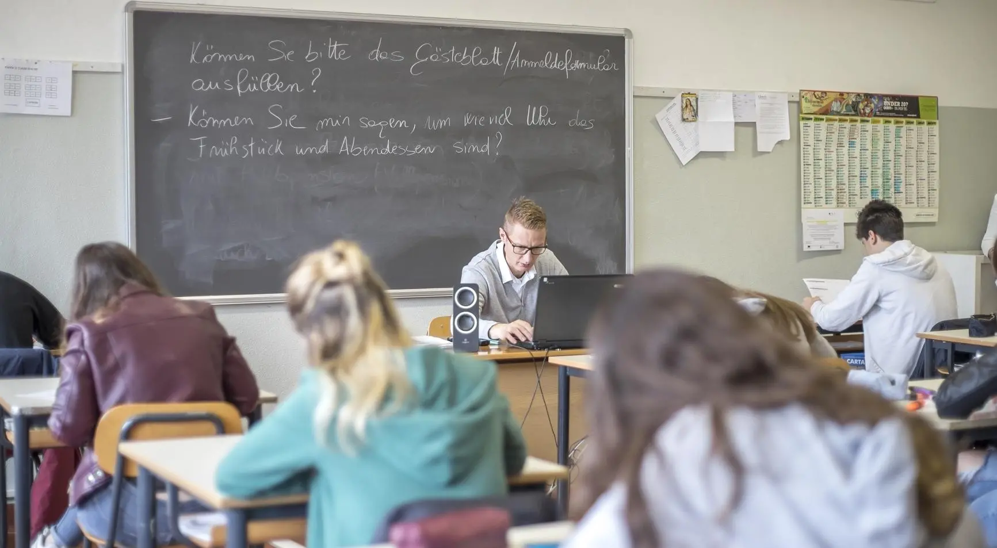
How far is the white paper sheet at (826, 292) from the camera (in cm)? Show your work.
Edge pixels: (802, 279), (850, 281)
True size ≈ 26.6 cm
Size in the image = sqrt((850 - 802)^2 + (281 - 279)^2) = 48 px
Focal length ≈ 1060 px
Depth = focal length * true size / size in the image = 1060 * 26.6 / 48 = 587.4 cm
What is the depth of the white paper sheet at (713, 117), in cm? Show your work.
Edge pixels: (716, 91), (716, 151)
True size ≈ 34.4 cm
Size in the image = 151 - 91 = 60 px
Depth = focal length * true size / size in the image = 1060 * 34.4 / 60 = 607.7 cm
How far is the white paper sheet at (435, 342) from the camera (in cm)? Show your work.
Edge pixels: (412, 338), (453, 344)
True size ≈ 16.9 cm
Size in the image = sqrt((453 - 412)^2 + (344 - 338)^2) = 41 px
Depth = focal length * true size / size in the image = 1060 * 16.9 / 41 = 436.9 cm
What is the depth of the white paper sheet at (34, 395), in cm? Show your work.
Edge pixels: (19, 394), (54, 399)
True size ≈ 10.9 cm
Size in the image = sqrt((54 - 19)^2 + (399 - 394)^2) = 35 px
Depth = focal length * true size / size in the image = 1060 * 10.9 / 35 = 330.1 cm
